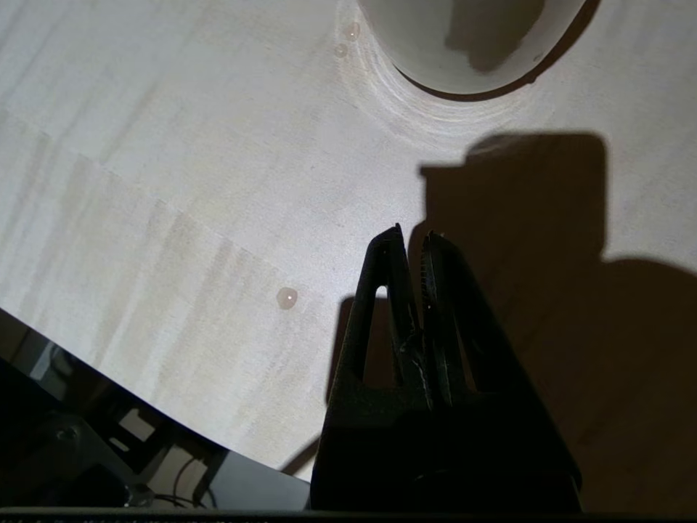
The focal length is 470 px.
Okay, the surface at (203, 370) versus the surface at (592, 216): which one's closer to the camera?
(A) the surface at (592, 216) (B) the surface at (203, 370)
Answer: A
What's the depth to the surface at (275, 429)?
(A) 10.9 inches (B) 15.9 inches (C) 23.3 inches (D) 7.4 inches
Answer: D
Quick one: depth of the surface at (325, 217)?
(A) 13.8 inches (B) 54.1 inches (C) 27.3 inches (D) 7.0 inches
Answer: D
